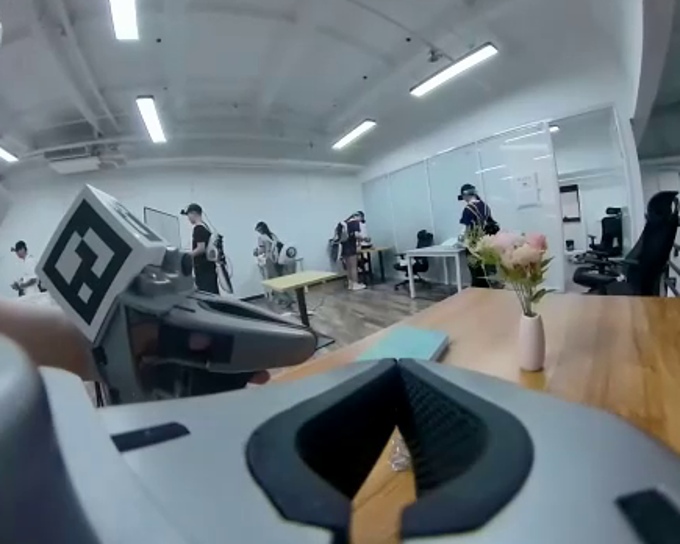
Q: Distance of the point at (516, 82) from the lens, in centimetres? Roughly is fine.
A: It's 192 cm away.
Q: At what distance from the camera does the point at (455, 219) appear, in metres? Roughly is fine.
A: That's 3.35 m.
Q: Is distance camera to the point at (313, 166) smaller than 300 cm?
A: no
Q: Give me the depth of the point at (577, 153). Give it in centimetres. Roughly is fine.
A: I'd say 223 cm.
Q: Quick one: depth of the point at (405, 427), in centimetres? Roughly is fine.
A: Depth: 10 cm.
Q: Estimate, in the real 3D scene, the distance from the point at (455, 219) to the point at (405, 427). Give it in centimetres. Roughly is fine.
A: Around 382 cm, point to point.
